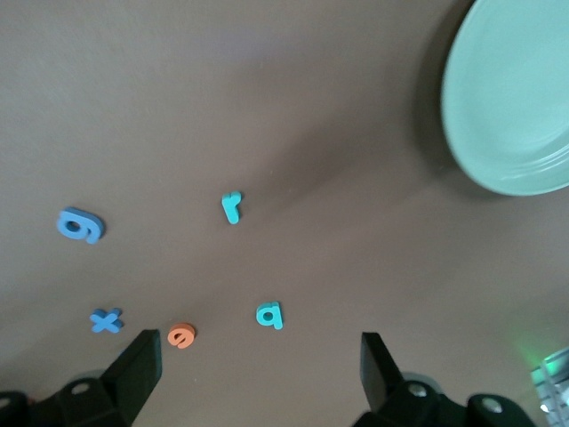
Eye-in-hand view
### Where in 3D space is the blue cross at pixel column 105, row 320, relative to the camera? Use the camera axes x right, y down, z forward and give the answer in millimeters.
[-175, 102, 330]

